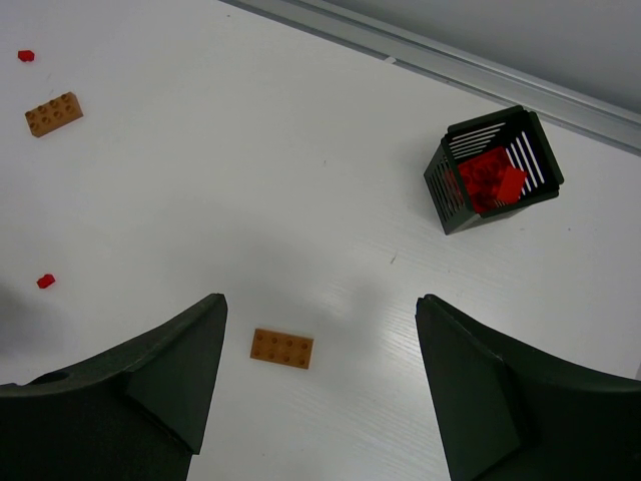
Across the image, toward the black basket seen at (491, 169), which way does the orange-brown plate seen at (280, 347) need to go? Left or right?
right

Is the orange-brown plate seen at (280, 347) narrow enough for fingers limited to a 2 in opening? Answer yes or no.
yes

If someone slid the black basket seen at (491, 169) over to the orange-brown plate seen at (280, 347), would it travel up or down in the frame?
down

